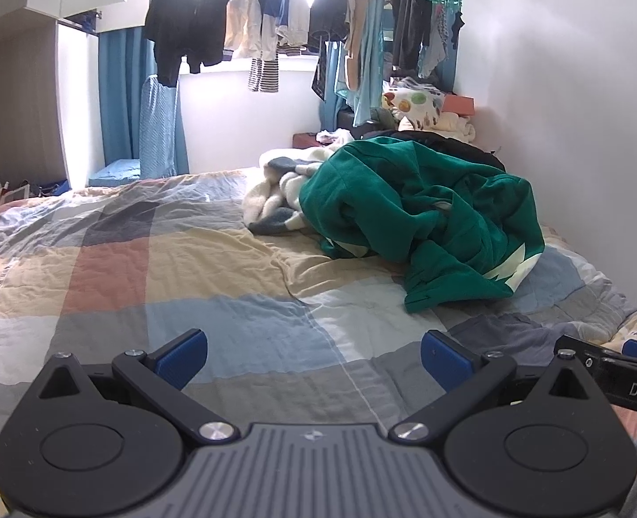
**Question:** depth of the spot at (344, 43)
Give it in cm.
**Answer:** 149.3 centimeters

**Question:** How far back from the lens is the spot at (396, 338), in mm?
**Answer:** 470 millimeters

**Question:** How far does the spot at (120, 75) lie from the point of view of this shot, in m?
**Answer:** 1.705 meters

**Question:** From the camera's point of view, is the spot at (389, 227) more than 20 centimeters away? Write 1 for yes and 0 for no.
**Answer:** 1

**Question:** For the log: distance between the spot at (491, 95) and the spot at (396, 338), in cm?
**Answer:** 203.2 centimeters

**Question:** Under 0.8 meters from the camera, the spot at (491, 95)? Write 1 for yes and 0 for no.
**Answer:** 0

